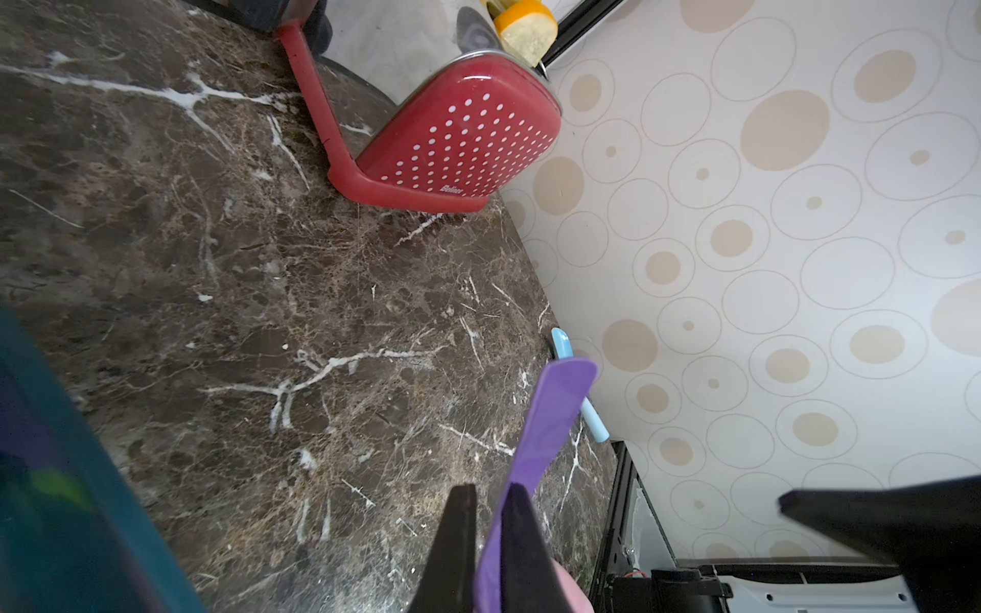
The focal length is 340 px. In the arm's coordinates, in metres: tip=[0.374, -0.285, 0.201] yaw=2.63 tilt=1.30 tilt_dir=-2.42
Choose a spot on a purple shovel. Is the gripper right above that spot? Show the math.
Purple shovel: at (567, 377)
Where the gripper would land: (226, 547)
Offset right in the image: about -0.009 m (measured parallel to the ground, though from here the point appears right of the landing spot)
Offset up in the image: about 0.020 m
Image right, in the arm's axes = (cos(yaw), sin(yaw)) = (cos(2.63), sin(2.63)) = (-0.872, 0.490)
Image up, in the arm's axes = (-sin(yaw), cos(yaw)) = (-0.490, -0.872)
Move = offset right * image right + offset up * image up = -0.009 * (-0.872, 0.490) + 0.020 * (-0.490, -0.872) = (-0.002, -0.022) m
Target = tip + move = (0.374, -0.285) + (-0.002, -0.022) = (0.372, -0.307) m
Length of the move = sqrt((-0.002)^2 + (-0.022)^2) = 0.022 m
Lined up (within 0.02 m)? 0.022 >= 0.02, so no
